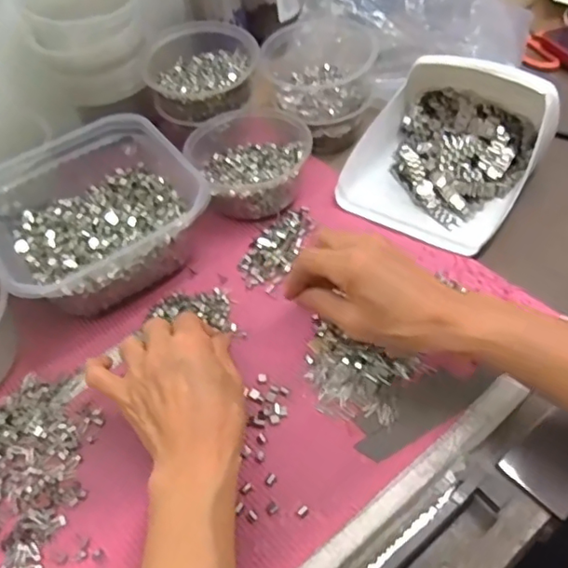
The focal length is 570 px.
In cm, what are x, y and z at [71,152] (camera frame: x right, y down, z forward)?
(-19.5, -12.1, 52.5)

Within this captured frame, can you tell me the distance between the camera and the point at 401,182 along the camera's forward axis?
546mm

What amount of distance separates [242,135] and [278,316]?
0.228 meters

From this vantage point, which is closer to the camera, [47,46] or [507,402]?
[507,402]

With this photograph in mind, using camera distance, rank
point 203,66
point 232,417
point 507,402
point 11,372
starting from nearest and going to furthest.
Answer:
point 232,417, point 507,402, point 11,372, point 203,66

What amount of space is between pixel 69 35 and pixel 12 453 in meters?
0.377

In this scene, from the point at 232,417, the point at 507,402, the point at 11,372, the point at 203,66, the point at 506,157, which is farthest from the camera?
the point at 203,66

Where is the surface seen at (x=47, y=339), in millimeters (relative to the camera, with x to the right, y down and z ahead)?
(-197, 46, 479)

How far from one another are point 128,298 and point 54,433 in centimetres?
12.4

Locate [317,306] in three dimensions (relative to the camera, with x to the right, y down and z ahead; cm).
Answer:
(2.4, 1.7, 41.5)

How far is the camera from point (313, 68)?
0.612 metres

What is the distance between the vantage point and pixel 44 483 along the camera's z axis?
1.292 feet

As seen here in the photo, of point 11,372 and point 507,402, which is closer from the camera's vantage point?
point 507,402

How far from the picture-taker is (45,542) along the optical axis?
37.0cm

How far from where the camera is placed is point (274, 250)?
50.5 centimetres

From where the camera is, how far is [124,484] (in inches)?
15.56

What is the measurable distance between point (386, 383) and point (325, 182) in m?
0.224

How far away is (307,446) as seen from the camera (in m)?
0.394

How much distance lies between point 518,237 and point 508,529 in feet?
0.797

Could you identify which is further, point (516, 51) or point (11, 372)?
point (516, 51)

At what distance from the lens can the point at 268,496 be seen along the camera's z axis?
37.5cm

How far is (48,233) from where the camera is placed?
1.707ft

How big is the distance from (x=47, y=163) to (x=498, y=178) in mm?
408
